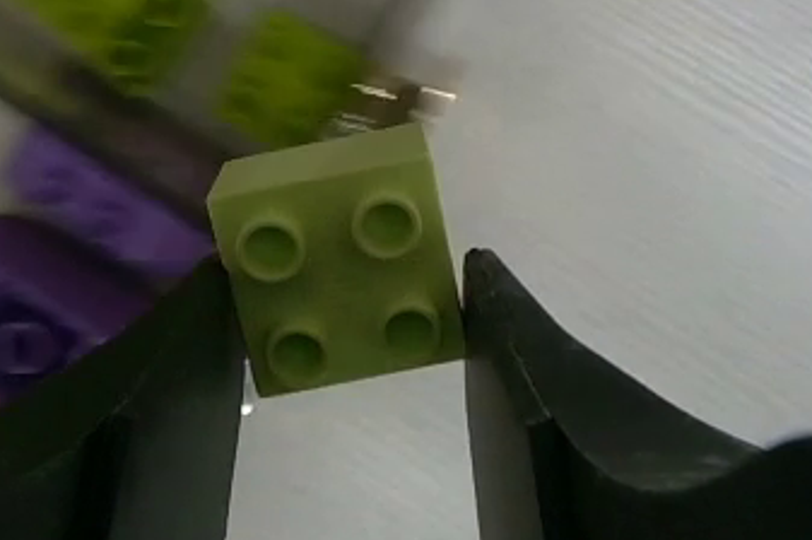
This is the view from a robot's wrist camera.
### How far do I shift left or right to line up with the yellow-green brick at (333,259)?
Left 3 mm

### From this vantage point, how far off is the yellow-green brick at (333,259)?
132 mm

